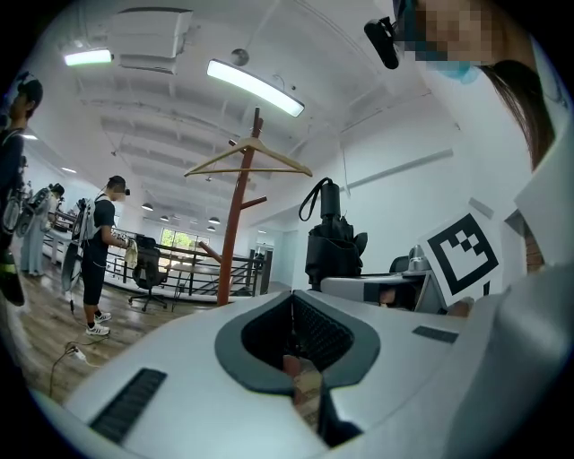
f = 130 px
Of the surface at x=324, y=342 and the surface at x=175, y=154, the more distant from the viewpoint is the surface at x=175, y=154.
Between the surface at x=187, y=219 and the surface at x=200, y=137, the one that lies farther from the camera is the surface at x=187, y=219.
The distance between the lens and the surface at x=302, y=126 is 2.17m.
